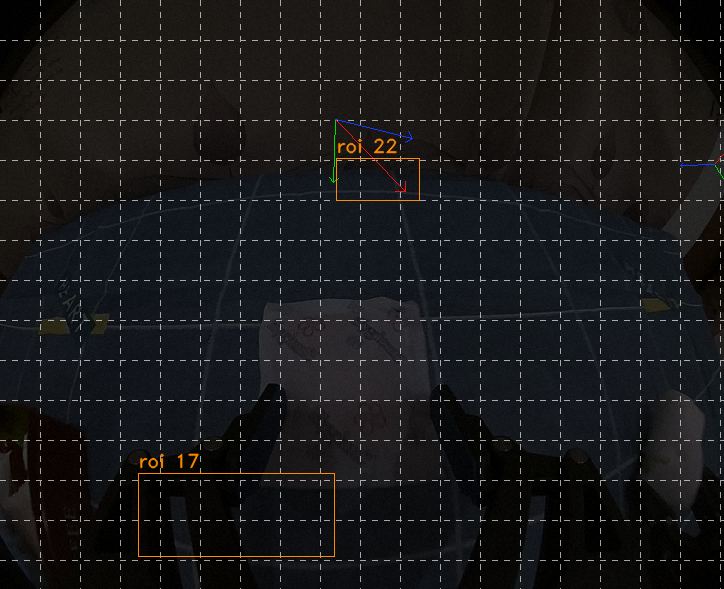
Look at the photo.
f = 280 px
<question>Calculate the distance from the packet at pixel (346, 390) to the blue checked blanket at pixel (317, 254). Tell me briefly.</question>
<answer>Best guess: 96 mm.</answer>
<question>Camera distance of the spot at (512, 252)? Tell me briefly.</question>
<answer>It's 192 mm away.</answer>
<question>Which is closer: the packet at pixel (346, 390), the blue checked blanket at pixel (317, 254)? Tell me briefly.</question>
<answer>The closer one is the packet.</answer>
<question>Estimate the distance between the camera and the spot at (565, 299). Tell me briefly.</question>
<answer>It's 169 mm away.</answer>
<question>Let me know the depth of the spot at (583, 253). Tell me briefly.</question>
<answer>Depth: 201 mm.</answer>
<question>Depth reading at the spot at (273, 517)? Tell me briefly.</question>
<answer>Around 95 mm.</answer>
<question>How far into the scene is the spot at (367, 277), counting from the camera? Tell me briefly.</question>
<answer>171 mm.</answer>
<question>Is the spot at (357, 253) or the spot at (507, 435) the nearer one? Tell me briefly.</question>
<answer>It looks like the spot at (507, 435) is nearer.</answer>
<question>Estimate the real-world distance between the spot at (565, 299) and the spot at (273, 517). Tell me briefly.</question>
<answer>Approximately 233 mm.</answer>
